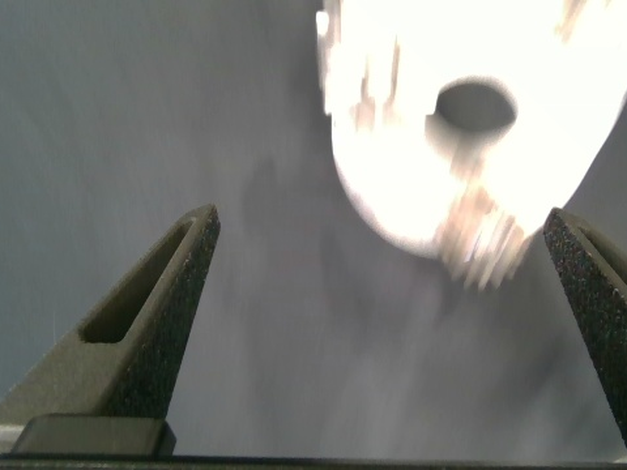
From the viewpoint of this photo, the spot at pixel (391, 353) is 10.3 inches away.
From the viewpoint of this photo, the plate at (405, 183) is 8.5 inches away.
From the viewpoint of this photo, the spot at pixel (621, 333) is 3.3 inches away.
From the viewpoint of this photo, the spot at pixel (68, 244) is 9.4 inches away.
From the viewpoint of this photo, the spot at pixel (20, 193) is 9.0 inches away.
